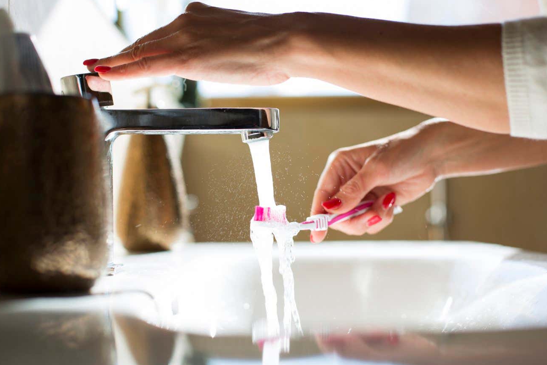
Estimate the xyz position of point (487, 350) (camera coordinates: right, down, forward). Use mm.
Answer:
(94, 74, 226)

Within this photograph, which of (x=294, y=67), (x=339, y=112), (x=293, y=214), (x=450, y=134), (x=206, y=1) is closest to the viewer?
(x=294, y=67)

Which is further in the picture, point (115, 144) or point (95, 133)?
point (115, 144)

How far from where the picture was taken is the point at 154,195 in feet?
2.01

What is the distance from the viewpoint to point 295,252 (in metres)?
0.64

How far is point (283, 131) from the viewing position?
68 cm

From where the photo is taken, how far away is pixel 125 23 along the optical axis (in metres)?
0.66

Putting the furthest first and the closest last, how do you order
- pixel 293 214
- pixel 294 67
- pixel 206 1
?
pixel 206 1, pixel 293 214, pixel 294 67

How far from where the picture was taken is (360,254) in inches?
24.3

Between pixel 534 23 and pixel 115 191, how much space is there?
1.61 feet

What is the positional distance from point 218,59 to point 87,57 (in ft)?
0.75

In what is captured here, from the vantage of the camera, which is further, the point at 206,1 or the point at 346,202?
the point at 206,1

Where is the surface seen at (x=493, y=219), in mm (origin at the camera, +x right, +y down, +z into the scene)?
(447, 75, 1049)

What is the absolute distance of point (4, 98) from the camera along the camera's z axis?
1.12 ft

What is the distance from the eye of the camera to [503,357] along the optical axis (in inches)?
8.6

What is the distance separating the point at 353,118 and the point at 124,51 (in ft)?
2.13

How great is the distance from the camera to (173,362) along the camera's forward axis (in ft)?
0.71

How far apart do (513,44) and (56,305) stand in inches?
12.6

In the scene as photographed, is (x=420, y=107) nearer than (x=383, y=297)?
Yes

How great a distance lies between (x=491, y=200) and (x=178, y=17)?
0.85 metres

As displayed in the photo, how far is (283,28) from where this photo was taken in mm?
385

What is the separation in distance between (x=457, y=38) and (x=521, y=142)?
1.10 feet

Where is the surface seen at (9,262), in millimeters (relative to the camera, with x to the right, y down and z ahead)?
(-175, 53, 341)
